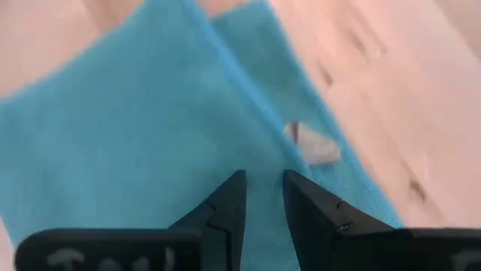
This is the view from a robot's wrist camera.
How far should the hand move laterally to line up with the blue towel at (128,135)? I need it in cm. Positive means right.
Answer:
-6.8
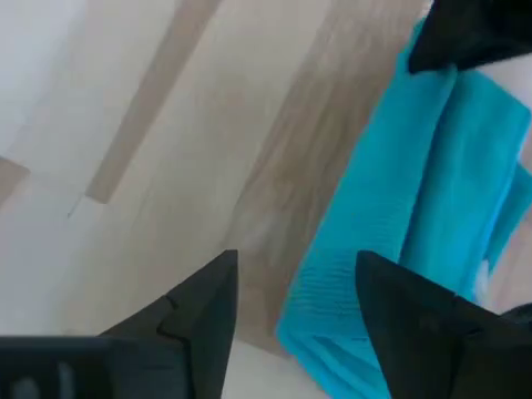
How far should the hand move laterally to line up with the towel at (412,210)? I need it in cm. Count right as positive.
Answer:
5.1
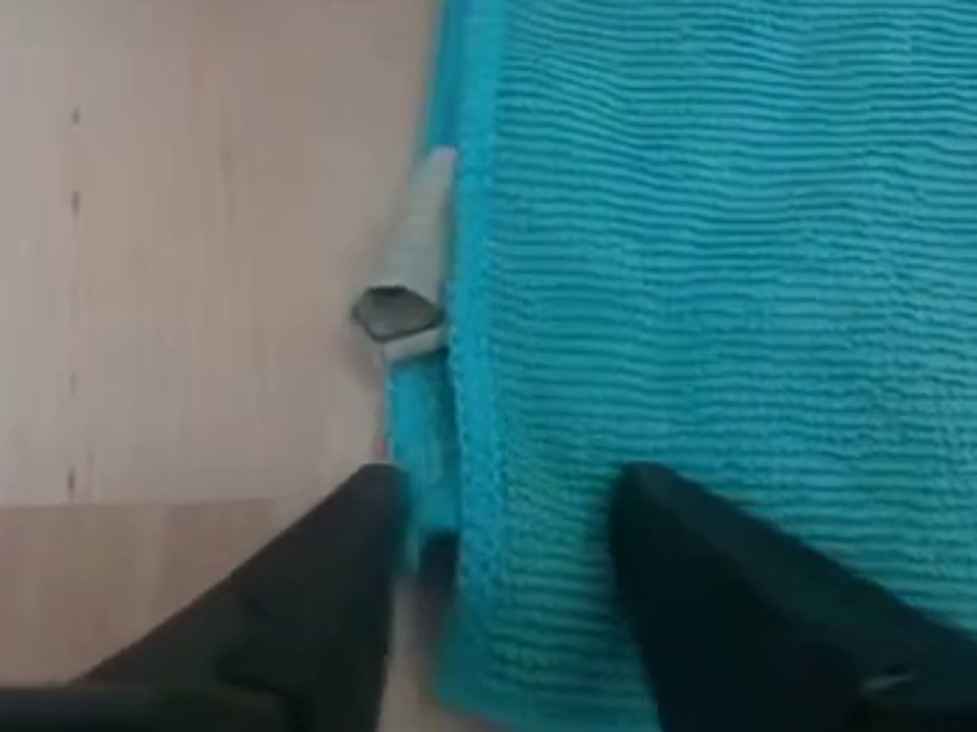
How far should the hand move laterally to line up with the small white tag at (416,281)? I need it in cm. Count right as positive.
Answer:
-1.1
